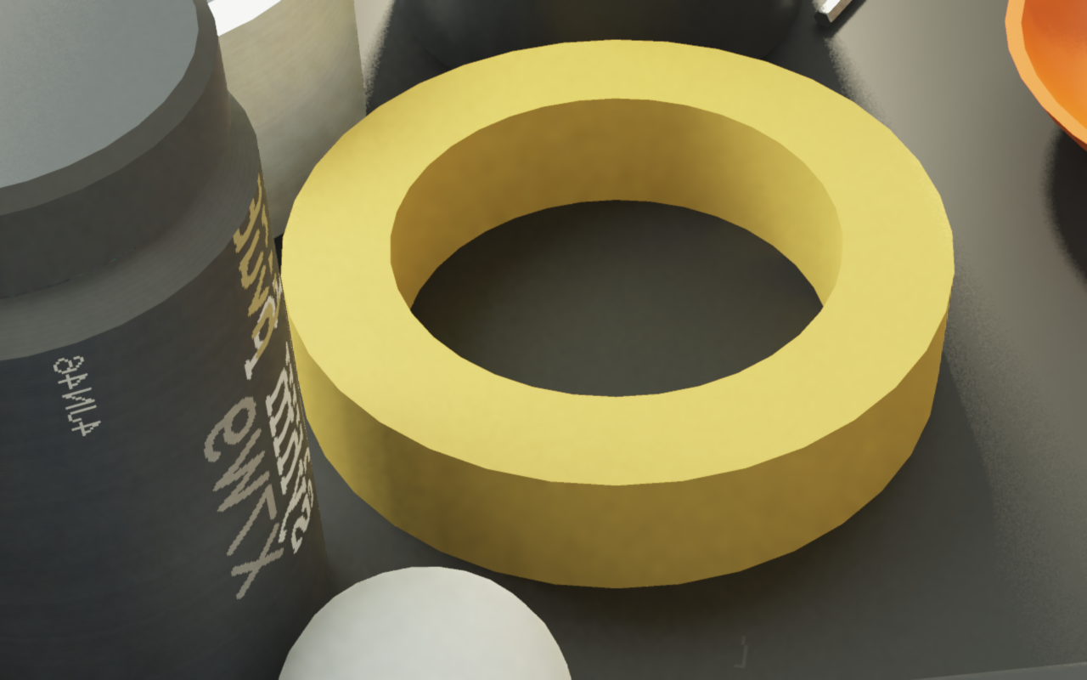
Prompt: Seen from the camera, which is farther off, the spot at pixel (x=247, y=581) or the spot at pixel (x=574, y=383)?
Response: Seen from the camera, of the spot at pixel (x=247, y=581) and the spot at pixel (x=574, y=383) the further one is the spot at pixel (x=574, y=383).

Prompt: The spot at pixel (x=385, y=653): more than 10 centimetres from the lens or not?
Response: Yep

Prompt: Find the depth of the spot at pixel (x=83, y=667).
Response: From the look of it, the spot at pixel (x=83, y=667) is 25.4 centimetres from the camera.

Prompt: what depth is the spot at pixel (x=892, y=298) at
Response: Relative to the camera, the spot at pixel (x=892, y=298) sits at a depth of 31.4 centimetres.

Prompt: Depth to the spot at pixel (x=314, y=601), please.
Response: The spot at pixel (x=314, y=601) has a depth from the camera of 28.3 centimetres.

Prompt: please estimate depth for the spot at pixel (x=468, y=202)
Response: The camera depth at the spot at pixel (x=468, y=202) is 35.8 centimetres.

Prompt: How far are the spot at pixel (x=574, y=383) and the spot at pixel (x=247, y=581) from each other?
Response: The distance separating the spot at pixel (x=574, y=383) and the spot at pixel (x=247, y=581) is roughly 9.1 centimetres.

